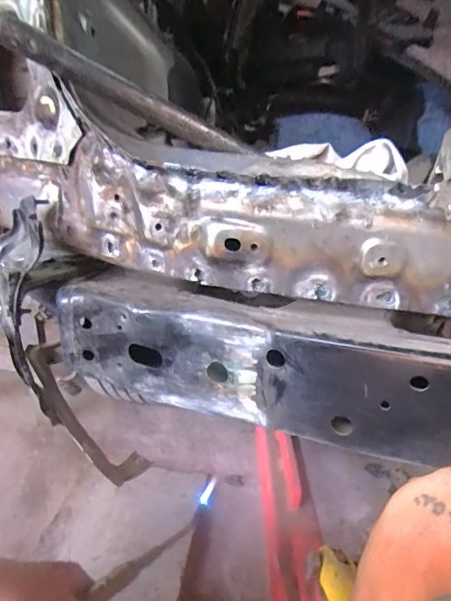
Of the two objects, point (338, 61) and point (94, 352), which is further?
point (338, 61)

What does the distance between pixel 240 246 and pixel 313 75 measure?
4.826 ft

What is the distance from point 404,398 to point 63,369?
29.71 inches

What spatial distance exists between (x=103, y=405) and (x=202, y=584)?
0.742 m

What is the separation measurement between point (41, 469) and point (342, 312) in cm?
102.0

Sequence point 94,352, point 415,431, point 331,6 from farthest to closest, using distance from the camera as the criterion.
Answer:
point 331,6 → point 94,352 → point 415,431

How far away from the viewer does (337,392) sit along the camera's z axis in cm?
35.5

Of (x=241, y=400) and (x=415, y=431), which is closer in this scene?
(x=415, y=431)

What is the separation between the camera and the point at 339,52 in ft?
5.030

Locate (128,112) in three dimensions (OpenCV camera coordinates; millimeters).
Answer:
(-99, -185, 442)

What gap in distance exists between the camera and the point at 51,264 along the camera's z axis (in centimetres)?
50.6

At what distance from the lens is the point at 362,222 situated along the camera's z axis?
33.7 centimetres

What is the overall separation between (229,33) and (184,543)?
89.65 inches

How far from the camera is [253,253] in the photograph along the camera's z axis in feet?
1.201

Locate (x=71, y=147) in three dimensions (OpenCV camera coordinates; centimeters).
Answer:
(-15.4, -14.8, 42.8)

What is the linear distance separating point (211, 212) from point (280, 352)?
139mm

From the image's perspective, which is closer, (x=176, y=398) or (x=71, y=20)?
(x=176, y=398)

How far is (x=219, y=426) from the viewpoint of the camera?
4.198ft

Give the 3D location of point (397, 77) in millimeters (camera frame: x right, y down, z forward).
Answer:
(596, -753, 1519)

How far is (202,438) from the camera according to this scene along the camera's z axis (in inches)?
49.50

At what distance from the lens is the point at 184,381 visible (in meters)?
0.410

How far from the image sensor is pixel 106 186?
41.3 centimetres

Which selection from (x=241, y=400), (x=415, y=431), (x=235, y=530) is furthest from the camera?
(x=235, y=530)
